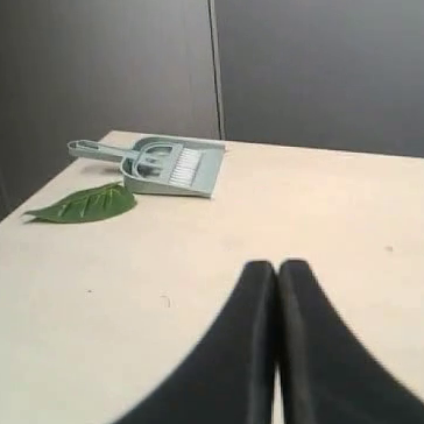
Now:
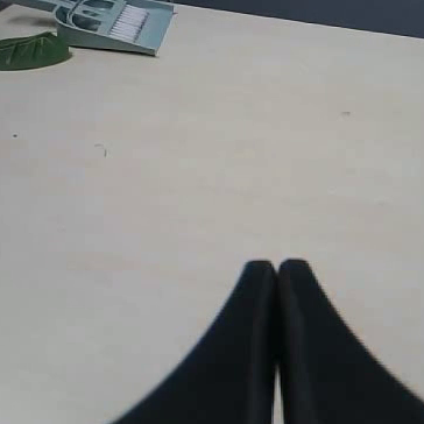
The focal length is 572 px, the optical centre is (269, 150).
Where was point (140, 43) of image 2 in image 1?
[196, 187]
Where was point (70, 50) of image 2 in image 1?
[135, 198]
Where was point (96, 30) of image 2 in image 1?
[157, 177]
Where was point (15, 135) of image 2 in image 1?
[90, 290]
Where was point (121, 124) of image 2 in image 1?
[182, 272]
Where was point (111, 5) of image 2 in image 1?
[169, 149]
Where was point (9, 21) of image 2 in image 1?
[81, 171]
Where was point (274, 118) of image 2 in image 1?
[321, 257]
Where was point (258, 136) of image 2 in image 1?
hidden
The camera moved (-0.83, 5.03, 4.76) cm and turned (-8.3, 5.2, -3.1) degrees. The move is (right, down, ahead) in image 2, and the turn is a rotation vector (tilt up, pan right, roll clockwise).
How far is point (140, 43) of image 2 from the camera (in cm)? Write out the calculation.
Match in image 1: (196, 187)
Lens distortion: small
With the camera's turn undone = (196, 187) rotated by (8.3, -5.2, 3.1) degrees = (143, 98)
Parallax in y = 98 - 43 = 55 px
Pixels from centre = 98 - 150 = -52 px
Depth = (focal length * move down - pixels from centre * move ahead) / parallax = (572 * 5.03 - (-52) * 4.76) / 55 = (2877.16 - (-247.52)) / 55 = 3124.68 / 55 = 56.8 cm
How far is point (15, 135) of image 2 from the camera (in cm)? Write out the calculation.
Match in image 1: (90, 290)
Lens distortion: small
With the camera's turn undone = (90, 290) rotated by (8.3, -5.2, 3.1) degrees = (31, 196)
Parallax in y = 196 - 135 = 61 px
Pixels from centre = 196 - 150 = 46 px
Depth = (focal length * move down - pixels from centre * move ahead) / parallax = (572 * 5.03 - 46 * 4.76) / 61 = (2877.16 - 218.96) / 61 = 2658.2 / 61 = 43.6 cm
